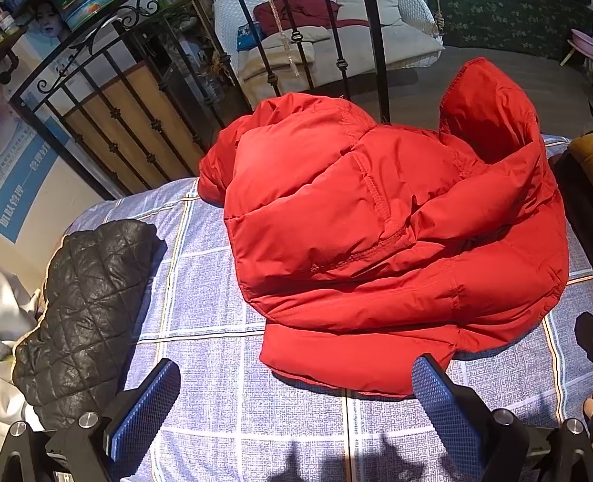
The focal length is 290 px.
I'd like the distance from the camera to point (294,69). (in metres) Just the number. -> 1.182
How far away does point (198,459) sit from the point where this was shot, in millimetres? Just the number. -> 313
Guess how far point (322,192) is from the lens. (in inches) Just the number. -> 10.0
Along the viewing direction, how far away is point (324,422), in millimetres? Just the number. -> 316
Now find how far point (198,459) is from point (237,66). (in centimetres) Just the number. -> 156.6
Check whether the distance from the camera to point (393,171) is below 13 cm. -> no
